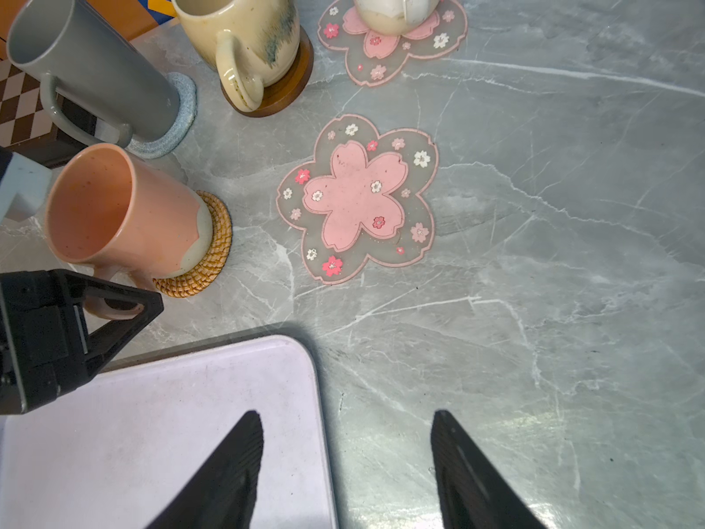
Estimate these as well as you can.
Query: Would you say the point at (616, 341) lies more than 20 inches from where the camera is?
Result: no
Query: Please determine how far apart the point at (303, 166) and the point at (616, 341) are. I need it in inches.
Result: about 11.1 inches
Query: Say the depth of the point at (187, 488). I need it in inches.
Result: about 2.6 inches
Query: distance from camera to the point at (303, 166), in inches?
Result: about 11.5 inches
Query: Between the point at (114, 165) and the point at (695, 364), which is nearer the lens?
Result: the point at (695, 364)
